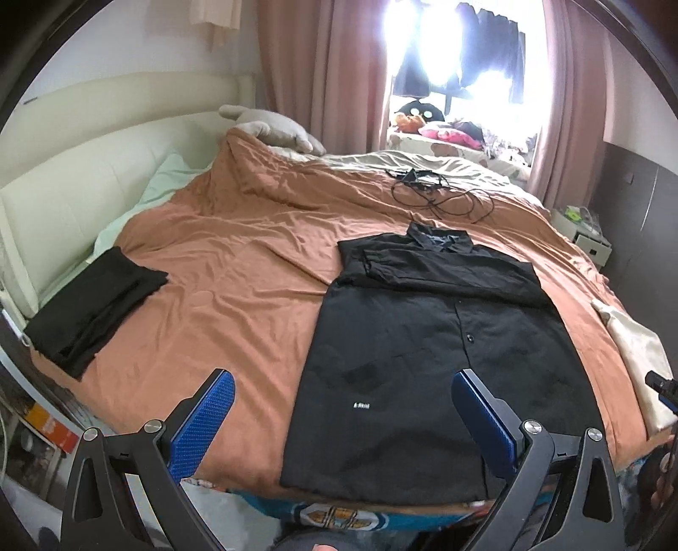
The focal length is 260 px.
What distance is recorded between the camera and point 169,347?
0.346m

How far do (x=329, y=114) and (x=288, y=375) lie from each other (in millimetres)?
1602

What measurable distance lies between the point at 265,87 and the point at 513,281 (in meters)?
1.785

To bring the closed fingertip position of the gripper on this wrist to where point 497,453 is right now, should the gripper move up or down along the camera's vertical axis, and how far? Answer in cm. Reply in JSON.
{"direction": "down", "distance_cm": 1.8}

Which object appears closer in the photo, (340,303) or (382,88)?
(340,303)

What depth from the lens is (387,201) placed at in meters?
0.843

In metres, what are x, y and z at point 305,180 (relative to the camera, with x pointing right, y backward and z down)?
(-0.123, -0.852, -0.400)

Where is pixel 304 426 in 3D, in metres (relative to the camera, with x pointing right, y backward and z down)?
(-0.040, -0.262, 0.146)

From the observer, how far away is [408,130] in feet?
5.312

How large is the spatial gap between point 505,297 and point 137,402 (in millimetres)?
676

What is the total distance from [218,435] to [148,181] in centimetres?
99.3

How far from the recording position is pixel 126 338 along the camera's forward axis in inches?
13.55

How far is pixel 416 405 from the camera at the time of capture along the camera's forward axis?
0.289m

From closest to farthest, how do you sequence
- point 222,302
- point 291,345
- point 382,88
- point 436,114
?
point 291,345, point 222,302, point 382,88, point 436,114

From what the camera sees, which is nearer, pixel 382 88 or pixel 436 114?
pixel 382 88

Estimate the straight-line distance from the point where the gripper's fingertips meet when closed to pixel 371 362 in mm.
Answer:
225

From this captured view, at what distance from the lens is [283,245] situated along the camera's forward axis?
62.9 centimetres

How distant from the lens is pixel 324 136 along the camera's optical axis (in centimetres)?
146.0

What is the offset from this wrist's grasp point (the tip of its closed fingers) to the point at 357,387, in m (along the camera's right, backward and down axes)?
(0.021, -0.181, 0.080)

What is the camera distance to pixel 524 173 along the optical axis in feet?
4.464

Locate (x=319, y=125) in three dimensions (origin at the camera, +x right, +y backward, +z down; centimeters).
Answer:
(-13.5, -141.7, -108.0)

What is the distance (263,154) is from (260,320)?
774mm

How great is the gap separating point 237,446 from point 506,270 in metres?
0.635

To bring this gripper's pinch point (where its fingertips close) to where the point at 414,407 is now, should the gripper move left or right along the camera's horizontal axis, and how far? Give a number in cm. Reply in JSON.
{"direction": "right", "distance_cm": 8.9}

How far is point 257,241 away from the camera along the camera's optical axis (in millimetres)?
635

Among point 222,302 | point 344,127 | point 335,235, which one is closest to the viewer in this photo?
point 222,302

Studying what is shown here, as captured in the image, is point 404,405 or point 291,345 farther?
point 291,345
